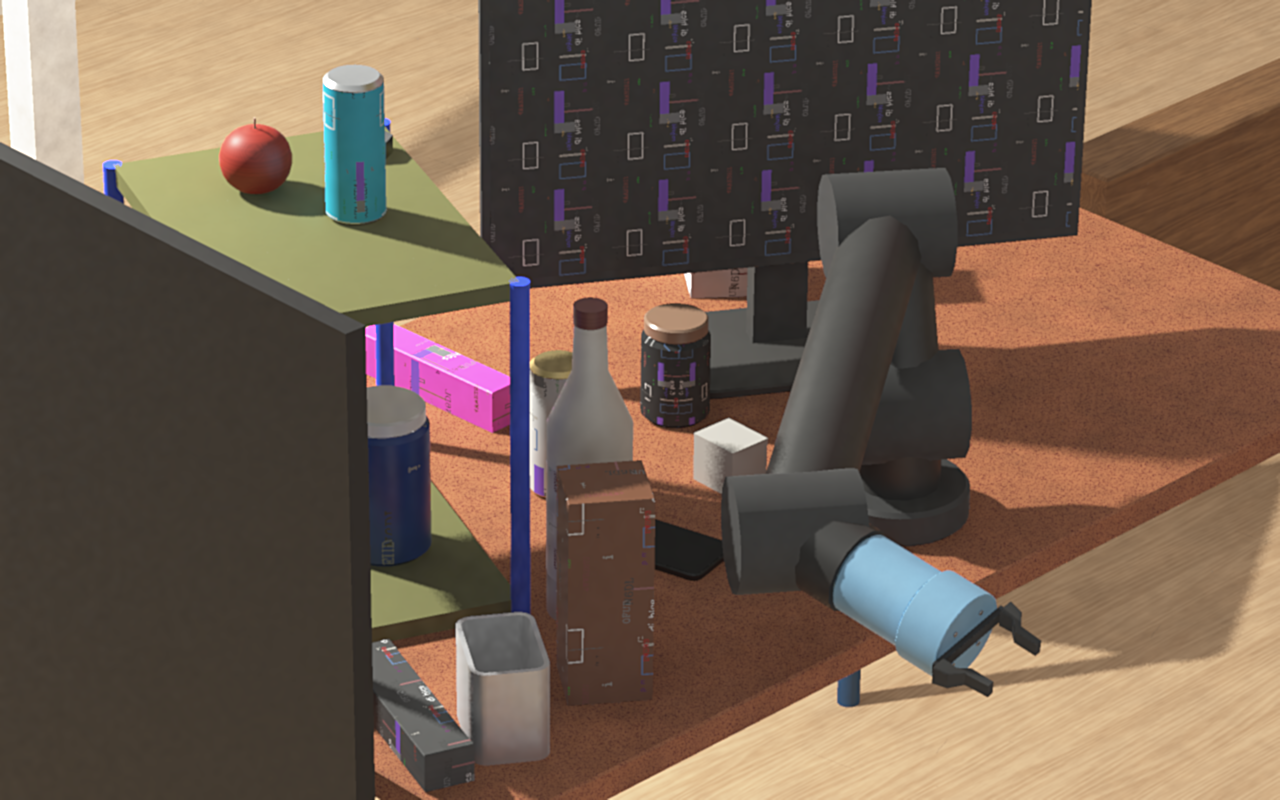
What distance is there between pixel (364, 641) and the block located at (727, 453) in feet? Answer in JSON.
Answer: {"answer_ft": 2.5}
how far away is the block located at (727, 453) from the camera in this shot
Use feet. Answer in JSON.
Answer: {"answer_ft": 13.9}
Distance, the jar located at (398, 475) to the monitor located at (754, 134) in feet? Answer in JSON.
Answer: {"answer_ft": 1.9}
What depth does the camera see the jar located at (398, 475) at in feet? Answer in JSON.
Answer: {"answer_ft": 13.3}
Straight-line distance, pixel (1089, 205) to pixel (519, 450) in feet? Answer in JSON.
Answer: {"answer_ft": 6.7}
